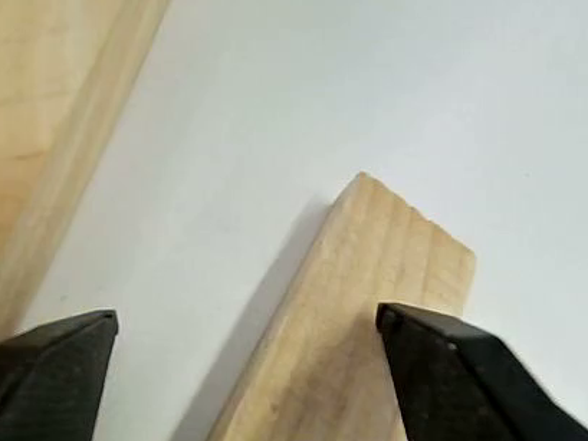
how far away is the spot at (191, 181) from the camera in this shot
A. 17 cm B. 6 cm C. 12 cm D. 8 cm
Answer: C. 12 cm
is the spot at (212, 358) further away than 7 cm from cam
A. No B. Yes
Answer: B. Yes
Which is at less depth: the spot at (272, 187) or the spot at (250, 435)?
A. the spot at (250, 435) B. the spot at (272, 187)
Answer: A. the spot at (250, 435)
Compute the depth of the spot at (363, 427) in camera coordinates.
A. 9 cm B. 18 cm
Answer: A. 9 cm
